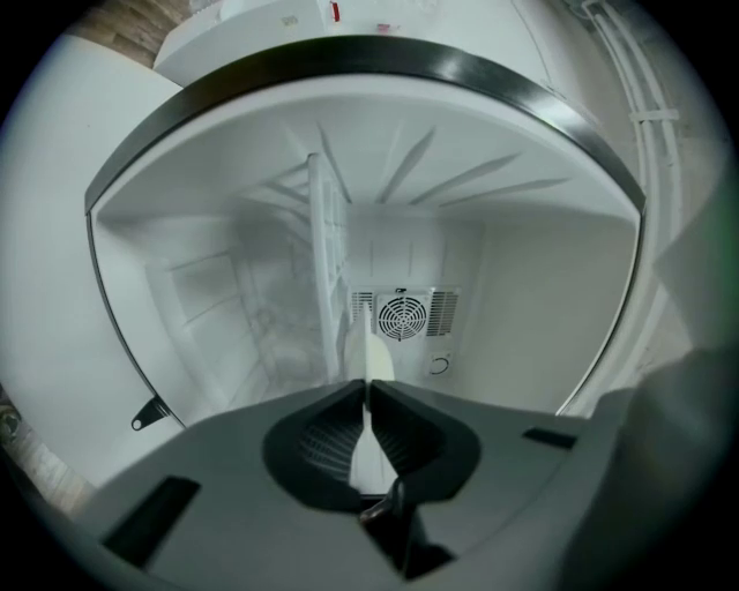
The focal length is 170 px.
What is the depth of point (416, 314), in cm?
28.1
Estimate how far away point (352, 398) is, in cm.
9.0
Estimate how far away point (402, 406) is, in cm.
7.4
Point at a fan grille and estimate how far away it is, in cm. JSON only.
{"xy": [401, 319], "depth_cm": 28.3}
